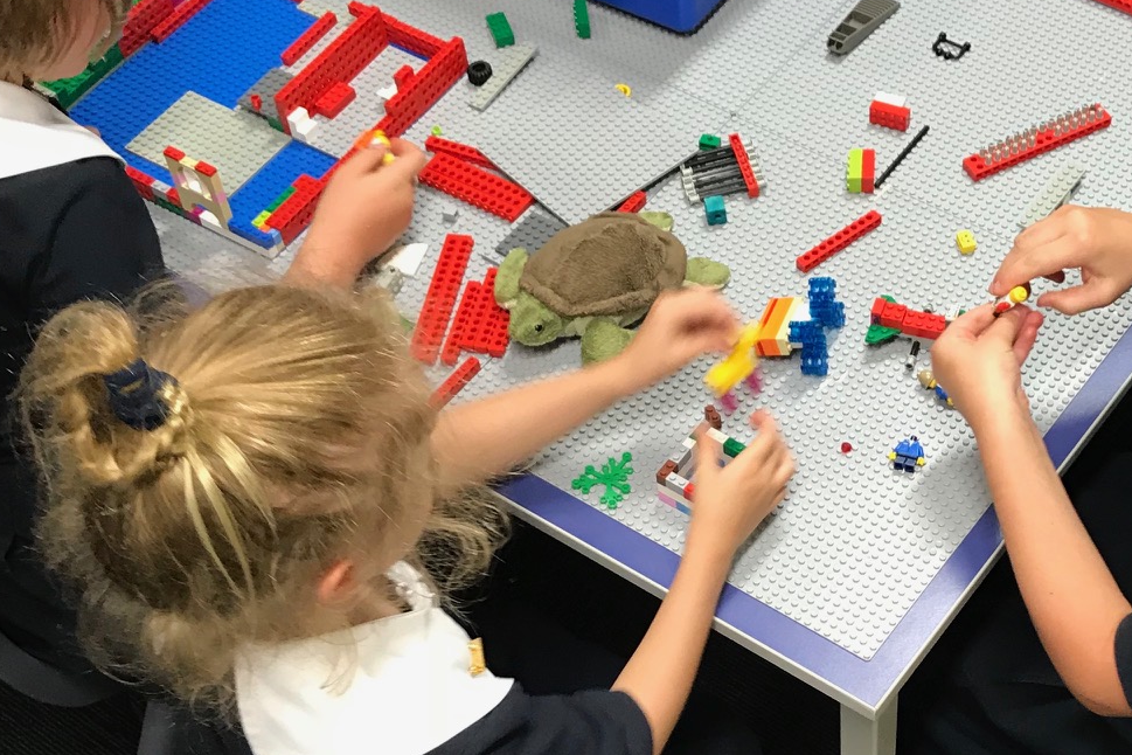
Query: I'd like the distance from the camera to the plush turtle toy.
a: 5.0 ft
b: 1.5 ft
c: 2.2 ft
d: 3.3 ft
Result: a
